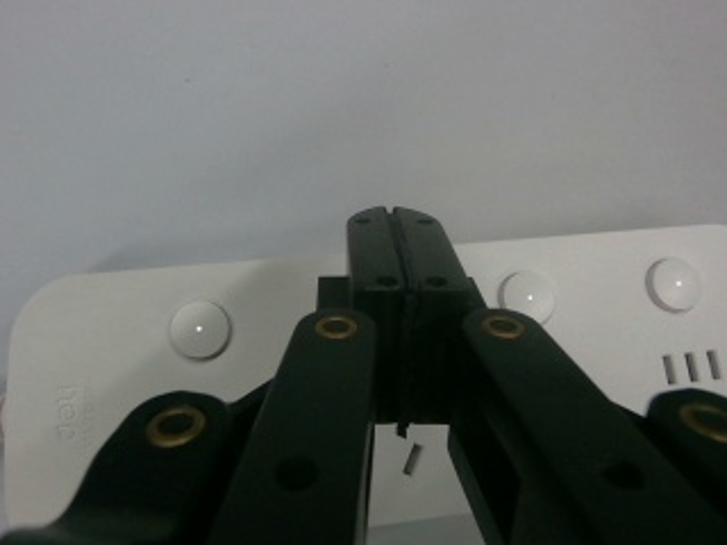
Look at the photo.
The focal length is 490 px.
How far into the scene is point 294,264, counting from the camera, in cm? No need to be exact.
Looks like 13 centimetres.
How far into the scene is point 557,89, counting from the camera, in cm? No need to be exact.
Looks like 18 centimetres.
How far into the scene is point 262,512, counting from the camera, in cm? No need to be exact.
Looks like 5 centimetres.
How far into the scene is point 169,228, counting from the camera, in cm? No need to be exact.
Looks like 16 centimetres.
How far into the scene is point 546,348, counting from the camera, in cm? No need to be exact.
Looks like 7 centimetres.
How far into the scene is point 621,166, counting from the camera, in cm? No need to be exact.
Looks like 18 centimetres.
